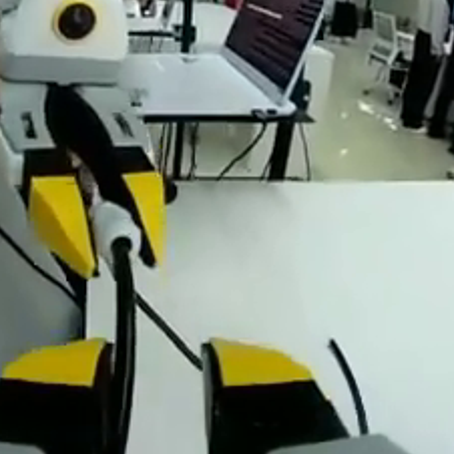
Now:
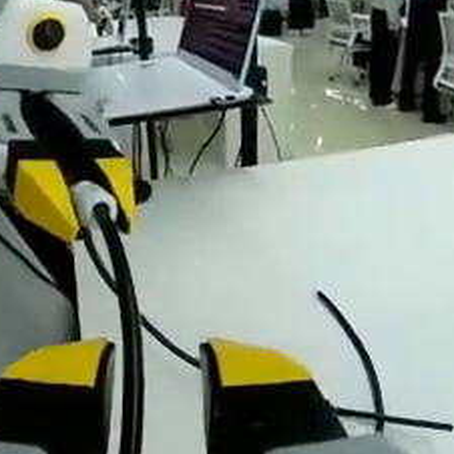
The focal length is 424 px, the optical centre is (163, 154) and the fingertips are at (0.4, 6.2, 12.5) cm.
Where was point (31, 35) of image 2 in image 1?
[57, 22]
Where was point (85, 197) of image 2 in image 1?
[105, 227]
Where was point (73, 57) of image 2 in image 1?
[105, 46]
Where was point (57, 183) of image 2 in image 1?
[73, 205]
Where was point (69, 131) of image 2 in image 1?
[97, 134]
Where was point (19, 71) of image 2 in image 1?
[44, 62]
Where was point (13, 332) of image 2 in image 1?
[16, 335]
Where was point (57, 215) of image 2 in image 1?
[70, 247]
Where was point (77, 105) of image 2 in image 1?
[109, 101]
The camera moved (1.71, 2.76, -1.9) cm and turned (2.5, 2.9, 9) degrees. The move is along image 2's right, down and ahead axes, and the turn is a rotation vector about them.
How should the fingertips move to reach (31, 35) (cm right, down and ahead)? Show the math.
In image 1: (57, 22)
Lens distortion: too large to triangulate
Depth by eye: about 25.4 cm
Right of the camera: about -8.4 cm
Down from the camera: about -7.6 cm
Offset = (right, down, depth) - fingertips = (-8.4, -7.6, 25.4) - (0.4, 6.2, 12.5) = (-8.8, -13.8, 12.9) cm
Between the fingers? no
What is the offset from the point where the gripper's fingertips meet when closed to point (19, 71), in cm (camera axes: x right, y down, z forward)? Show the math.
In image 1: (44, 62)
Lens distortion: too large to triangulate
Depth by eye: about 25.7 cm
Right of the camera: about -9.2 cm
Down from the camera: about -5.3 cm
Offset = (right, down, depth) - fingertips = (-9.2, -5.3, 25.7) - (0.4, 6.2, 12.5) = (-9.6, -11.5, 13.2) cm
Between the fingers? no
